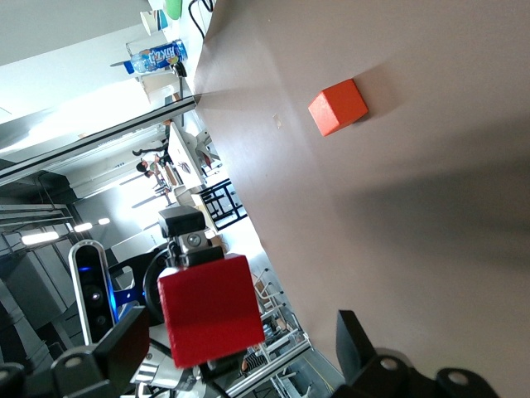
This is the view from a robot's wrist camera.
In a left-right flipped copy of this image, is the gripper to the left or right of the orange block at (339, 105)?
Right

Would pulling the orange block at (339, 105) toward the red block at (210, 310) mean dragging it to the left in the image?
Yes

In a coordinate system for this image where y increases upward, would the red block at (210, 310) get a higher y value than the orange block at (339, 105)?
No

